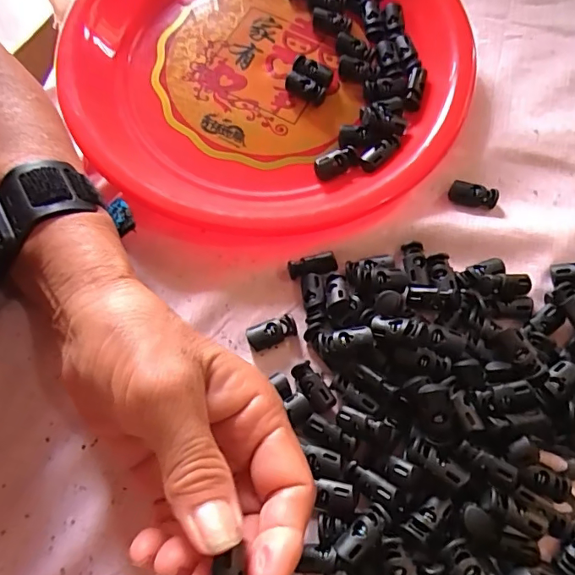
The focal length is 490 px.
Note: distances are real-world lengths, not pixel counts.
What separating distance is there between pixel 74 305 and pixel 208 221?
91 mm

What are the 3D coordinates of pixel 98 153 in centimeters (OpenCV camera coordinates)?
(-11.2, -8.0, 28.9)

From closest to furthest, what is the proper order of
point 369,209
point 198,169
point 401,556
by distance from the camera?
point 401,556
point 369,209
point 198,169

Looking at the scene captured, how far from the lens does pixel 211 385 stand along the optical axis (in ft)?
0.653

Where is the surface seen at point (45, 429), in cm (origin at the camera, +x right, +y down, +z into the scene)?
(-12.6, 7.4, 25.3)

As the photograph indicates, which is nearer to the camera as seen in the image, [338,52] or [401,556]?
[401,556]

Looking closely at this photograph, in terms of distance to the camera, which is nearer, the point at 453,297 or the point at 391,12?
the point at 453,297

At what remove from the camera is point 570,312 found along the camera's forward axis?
253mm

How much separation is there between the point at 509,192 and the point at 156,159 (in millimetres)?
220

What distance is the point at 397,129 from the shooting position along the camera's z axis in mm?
304

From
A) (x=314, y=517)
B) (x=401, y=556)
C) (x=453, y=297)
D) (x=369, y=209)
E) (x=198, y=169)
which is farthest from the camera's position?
(x=198, y=169)

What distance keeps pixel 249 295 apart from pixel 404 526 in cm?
14.1

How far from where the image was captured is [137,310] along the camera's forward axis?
0.659 feet

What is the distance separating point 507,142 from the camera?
1.003 feet

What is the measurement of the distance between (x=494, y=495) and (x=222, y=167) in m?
0.235

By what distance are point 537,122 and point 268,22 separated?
0.193m

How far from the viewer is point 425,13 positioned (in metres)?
0.333

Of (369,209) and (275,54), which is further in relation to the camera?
(275,54)

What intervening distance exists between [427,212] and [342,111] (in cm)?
9.2

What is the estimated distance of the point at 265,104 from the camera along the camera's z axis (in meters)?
0.321

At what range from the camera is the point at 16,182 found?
244 mm

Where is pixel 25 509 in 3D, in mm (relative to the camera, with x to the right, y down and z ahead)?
(-128, 109, 239)

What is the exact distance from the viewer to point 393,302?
0.249m
